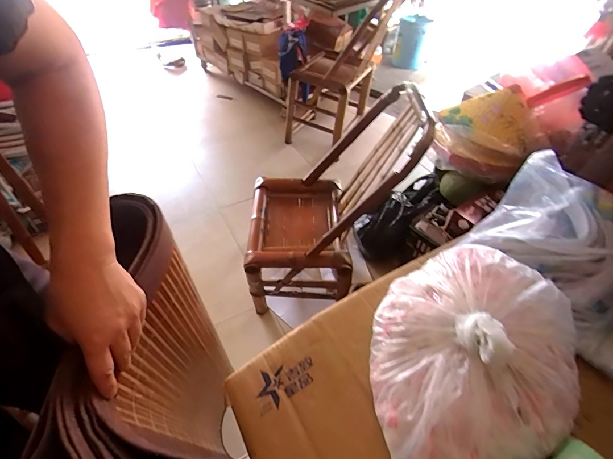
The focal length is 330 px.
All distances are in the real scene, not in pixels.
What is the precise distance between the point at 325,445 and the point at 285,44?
1.919 metres

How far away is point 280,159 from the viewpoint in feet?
7.090

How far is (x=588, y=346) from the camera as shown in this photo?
390 millimetres

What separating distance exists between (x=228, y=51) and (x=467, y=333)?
2527 millimetres

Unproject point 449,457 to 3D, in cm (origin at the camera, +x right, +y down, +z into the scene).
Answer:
(13.0, 20.7, 30.0)

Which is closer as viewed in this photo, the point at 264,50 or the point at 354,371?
the point at 354,371

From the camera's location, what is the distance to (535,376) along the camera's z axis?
311mm

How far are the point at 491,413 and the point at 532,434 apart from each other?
0.040 meters

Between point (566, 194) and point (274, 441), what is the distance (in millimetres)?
539

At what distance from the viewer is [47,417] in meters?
0.288

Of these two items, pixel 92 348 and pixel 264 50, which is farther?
pixel 264 50

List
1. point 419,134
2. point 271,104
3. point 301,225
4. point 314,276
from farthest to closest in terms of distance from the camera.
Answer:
point 271,104, point 314,276, point 301,225, point 419,134

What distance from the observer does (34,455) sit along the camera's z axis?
0.894ft

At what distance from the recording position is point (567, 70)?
1.147 metres

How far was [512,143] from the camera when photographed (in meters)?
1.155

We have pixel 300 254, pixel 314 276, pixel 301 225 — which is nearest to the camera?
pixel 300 254

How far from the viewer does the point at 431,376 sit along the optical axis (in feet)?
1.045

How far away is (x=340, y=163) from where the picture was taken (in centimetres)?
207.0

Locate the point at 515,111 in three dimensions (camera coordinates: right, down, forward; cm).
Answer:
(78.5, -44.3, 124.0)

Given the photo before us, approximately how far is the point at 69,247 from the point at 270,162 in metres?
1.954

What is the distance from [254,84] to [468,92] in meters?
1.436

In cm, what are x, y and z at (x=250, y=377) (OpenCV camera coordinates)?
(-6.9, 18.4, 40.9)

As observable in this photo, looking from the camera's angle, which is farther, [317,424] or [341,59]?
[341,59]
